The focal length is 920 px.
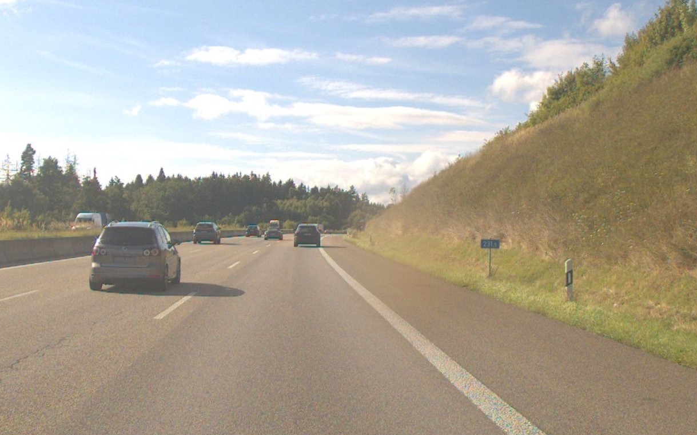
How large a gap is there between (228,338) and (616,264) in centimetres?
1506

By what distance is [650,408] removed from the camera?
807cm

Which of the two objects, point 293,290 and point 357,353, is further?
point 293,290

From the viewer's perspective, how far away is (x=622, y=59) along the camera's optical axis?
70.1 metres

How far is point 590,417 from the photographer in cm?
757

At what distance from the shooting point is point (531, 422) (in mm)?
7455

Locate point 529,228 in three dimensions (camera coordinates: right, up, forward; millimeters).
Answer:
(6500, -367, 33680)

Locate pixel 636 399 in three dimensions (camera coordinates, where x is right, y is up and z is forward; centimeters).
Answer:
(259, -157, 846)

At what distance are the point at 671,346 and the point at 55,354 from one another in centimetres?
757

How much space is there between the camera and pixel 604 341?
41.8ft

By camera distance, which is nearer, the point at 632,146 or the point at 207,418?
the point at 207,418

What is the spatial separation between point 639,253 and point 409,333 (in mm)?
11882

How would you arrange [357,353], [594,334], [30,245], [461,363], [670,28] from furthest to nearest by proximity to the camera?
1. [670,28]
2. [30,245]
3. [594,334]
4. [357,353]
5. [461,363]

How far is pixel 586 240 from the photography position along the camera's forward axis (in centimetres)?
2682

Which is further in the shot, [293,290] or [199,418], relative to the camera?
[293,290]

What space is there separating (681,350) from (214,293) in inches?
450

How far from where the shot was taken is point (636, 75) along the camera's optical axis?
186 feet

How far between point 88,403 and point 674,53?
51.3 meters

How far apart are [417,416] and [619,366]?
3.77 meters

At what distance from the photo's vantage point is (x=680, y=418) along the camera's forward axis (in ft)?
25.2

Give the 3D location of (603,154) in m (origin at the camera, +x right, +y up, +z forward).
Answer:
(11.14, 2.60, 41.04)

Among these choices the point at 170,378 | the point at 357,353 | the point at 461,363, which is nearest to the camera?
the point at 170,378

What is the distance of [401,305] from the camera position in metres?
18.0
